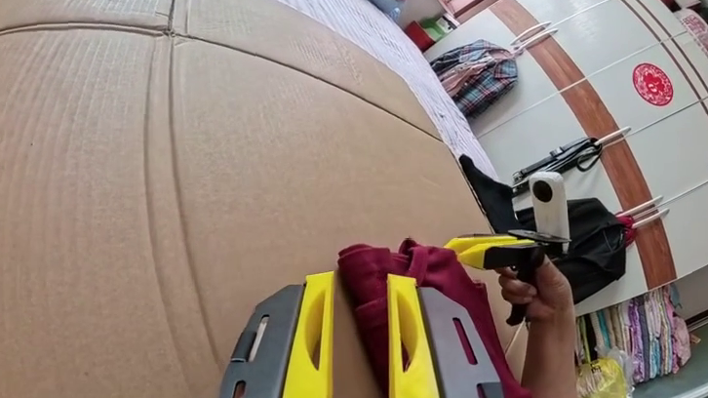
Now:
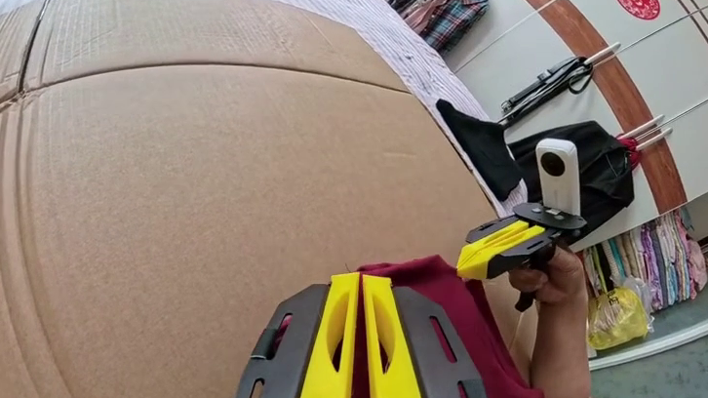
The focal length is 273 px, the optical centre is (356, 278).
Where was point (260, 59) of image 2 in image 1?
[340, 85]
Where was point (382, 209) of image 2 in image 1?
[415, 213]
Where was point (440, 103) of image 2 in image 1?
[462, 158]
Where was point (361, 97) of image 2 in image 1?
[406, 134]
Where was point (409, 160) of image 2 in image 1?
[435, 189]
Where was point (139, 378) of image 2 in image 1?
[236, 251]
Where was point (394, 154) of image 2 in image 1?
[426, 181]
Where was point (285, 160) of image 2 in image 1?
[355, 158]
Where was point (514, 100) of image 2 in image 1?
[525, 172]
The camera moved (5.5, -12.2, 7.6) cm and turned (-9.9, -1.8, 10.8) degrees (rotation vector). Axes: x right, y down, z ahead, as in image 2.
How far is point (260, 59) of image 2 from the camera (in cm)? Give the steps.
In image 1: (340, 85)
Lens distortion: too large to triangulate
Depth ≈ 35.5 cm
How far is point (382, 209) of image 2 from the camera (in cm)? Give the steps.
In image 1: (415, 213)
Lens distortion: small
With the camera's turn undone = (415, 213) rotated by (9.9, 1.8, -10.8) degrees = (409, 148)
Shift in y = 148 − 209 = -61 px
Pixels from centre = 148 − 278 = -130 px
Depth = (focal length × move down − pixels from centre × move ahead) / shift = (273 × (-12.2) − (-130) × 7.6) / (-61) = (-3330.6 − (-988)) / (-61) = -2342.6 / (-61) = 38.4 cm
